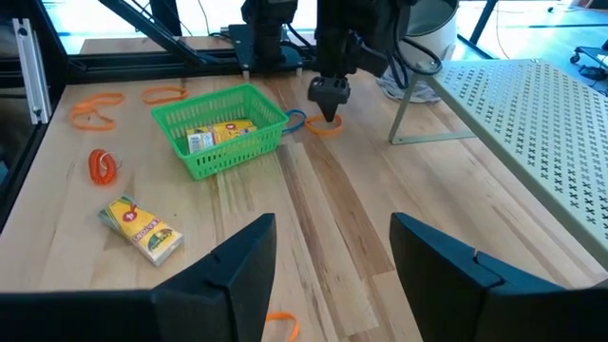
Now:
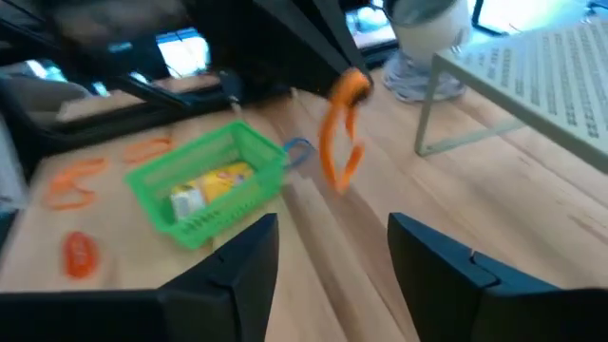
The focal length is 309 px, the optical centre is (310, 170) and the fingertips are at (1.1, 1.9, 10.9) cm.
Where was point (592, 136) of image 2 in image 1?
[517, 153]
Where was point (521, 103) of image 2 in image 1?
[475, 119]
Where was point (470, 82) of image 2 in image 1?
[441, 94]
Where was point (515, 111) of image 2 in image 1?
[470, 125]
